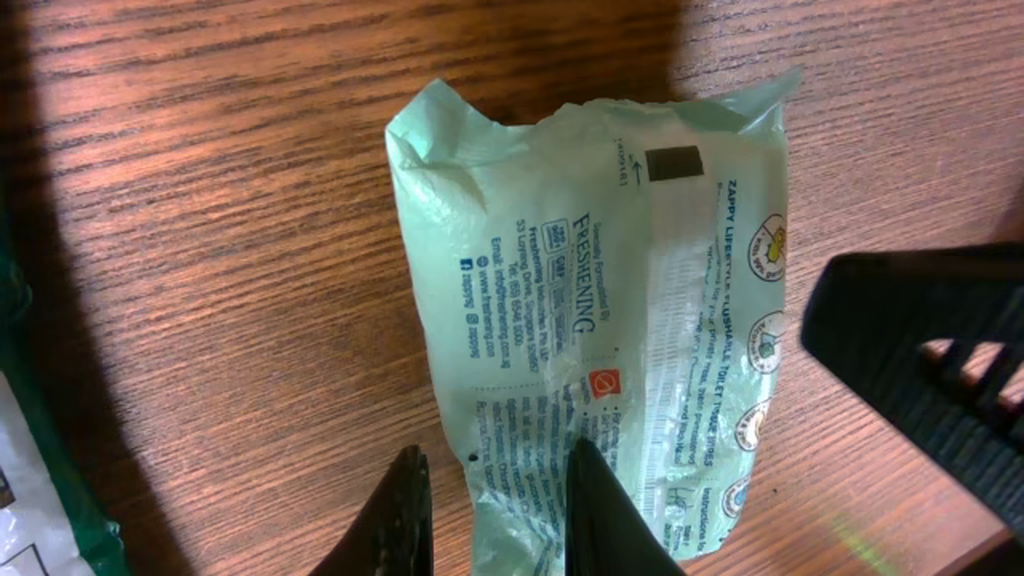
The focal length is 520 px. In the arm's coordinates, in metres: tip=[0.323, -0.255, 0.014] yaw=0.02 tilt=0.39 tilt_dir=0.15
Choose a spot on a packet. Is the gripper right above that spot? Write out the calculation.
Packet: at (592, 221)
Where the gripper would land: (508, 473)
Error right in the picture ≈ 0.012 m
Error up in the picture ≈ 0.048 m
Picture right, in the arm's axes = (cos(yaw), sin(yaw)) = (cos(0.02), sin(0.02)) = (1.000, 0.020)
Picture up, in the arm's axes = (-sin(yaw), cos(yaw)) = (-0.020, 1.000)
Move = error right × picture right + error up × picture up = 0.012 × (1.000, 0.020) + 0.048 × (-0.020, 1.000) = (0.011, 0.048) m
Target = tip + move = (0.323, -0.255) + (0.011, 0.048) = (0.334, -0.207) m
Length of the move = √(0.011² + 0.048²) = 0.049 m
Lined up (within 0.02 m)? 0.049 ≥ 0.02, so no
